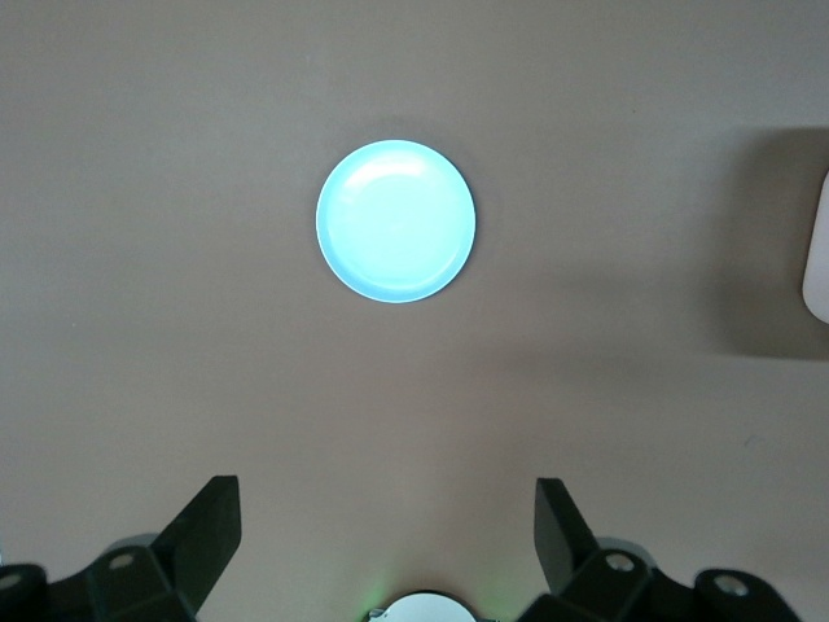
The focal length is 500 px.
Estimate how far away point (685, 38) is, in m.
0.524
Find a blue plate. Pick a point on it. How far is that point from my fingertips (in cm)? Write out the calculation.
Where the fingertips would meet: pixel (387, 506), depth ≈ 16.4 cm
Blue plate: pixel (395, 210), depth ≈ 58.5 cm
Ahead = object depth − fingertip depth = 58.5 − 16.4 = 42.1 cm
Right of the fingertips ≈ -1.6 cm
Down from the fingertips ≈ -18.6 cm
Straight-line distance = √(ahead² + right² + down²) = √(42.1² + (-1.6)² + (-18.6)²) = 46.1 cm
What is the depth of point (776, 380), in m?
0.594
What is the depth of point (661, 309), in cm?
58.8
